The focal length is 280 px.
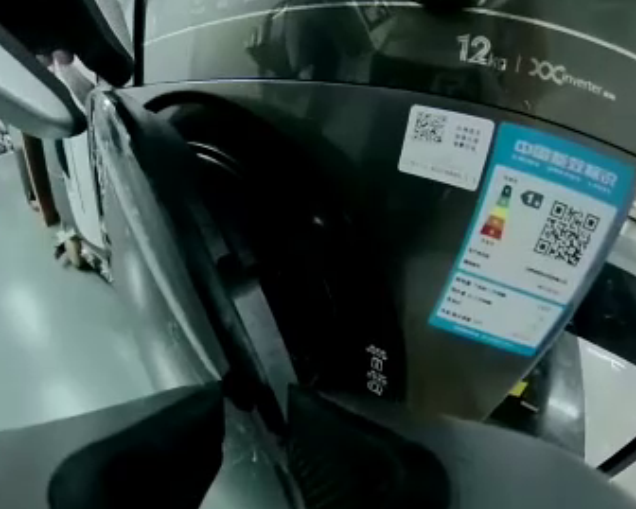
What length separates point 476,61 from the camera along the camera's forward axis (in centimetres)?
10.9

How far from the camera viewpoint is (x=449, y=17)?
4.12 inches

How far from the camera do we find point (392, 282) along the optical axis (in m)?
0.171

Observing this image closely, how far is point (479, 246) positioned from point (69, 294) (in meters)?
1.443

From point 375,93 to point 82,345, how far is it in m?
1.208

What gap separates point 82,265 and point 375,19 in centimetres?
147.7

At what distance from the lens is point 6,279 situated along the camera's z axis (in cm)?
94.9

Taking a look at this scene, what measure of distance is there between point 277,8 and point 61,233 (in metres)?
1.549

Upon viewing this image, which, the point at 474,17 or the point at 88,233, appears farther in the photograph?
the point at 88,233

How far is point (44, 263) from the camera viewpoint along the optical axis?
1.073 meters

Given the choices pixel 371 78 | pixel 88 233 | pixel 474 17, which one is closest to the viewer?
pixel 474 17

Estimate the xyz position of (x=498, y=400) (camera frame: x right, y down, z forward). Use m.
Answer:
(0.120, 0.093, 0.168)

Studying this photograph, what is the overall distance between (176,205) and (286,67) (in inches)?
4.30

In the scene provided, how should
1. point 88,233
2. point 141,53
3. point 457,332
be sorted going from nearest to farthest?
point 457,332
point 141,53
point 88,233

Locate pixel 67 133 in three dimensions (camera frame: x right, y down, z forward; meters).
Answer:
(-0.106, -0.053, 0.087)

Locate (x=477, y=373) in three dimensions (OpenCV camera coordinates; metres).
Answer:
(0.100, 0.072, 0.167)

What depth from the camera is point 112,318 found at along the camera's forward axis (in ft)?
3.000

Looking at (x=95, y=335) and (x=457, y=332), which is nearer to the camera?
(x=457, y=332)

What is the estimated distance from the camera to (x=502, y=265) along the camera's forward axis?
0.137m

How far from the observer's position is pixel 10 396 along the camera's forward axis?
0.613 meters

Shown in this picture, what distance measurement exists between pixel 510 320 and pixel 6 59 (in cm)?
26.2

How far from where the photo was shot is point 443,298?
15.8cm

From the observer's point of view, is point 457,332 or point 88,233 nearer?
point 457,332
